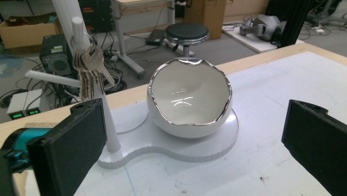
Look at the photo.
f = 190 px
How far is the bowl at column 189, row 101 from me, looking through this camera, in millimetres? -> 345 mm
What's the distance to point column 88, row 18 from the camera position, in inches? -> 95.7 in
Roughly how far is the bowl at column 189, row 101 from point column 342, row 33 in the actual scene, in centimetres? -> 367.3 cm
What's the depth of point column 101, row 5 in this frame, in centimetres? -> 240.3 cm
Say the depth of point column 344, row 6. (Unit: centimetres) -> 358.1 cm
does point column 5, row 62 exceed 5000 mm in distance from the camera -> nope
